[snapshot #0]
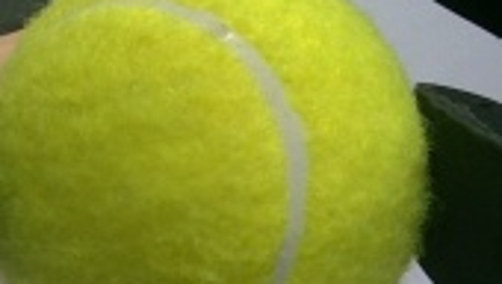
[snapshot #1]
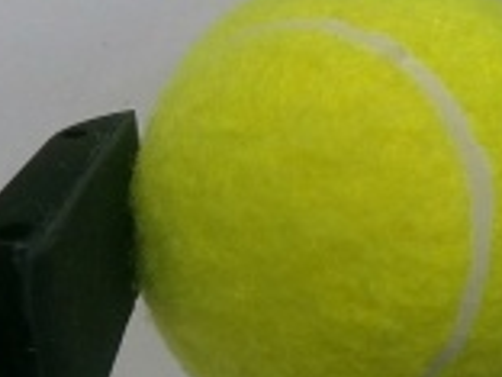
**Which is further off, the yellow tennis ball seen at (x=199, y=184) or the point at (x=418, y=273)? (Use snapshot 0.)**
the point at (x=418, y=273)

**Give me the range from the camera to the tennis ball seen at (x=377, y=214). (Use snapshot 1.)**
3.1 inches

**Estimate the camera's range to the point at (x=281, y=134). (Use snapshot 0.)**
3.3 inches

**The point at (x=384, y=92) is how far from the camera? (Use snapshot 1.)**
3.2 inches

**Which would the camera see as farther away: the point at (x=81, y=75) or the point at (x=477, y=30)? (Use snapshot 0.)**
the point at (x=477, y=30)

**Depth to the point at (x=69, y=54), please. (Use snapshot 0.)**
3.4 inches

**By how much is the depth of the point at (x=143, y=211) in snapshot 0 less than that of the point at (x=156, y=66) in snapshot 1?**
5.3 inches

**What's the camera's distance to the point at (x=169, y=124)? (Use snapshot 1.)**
3.8 inches

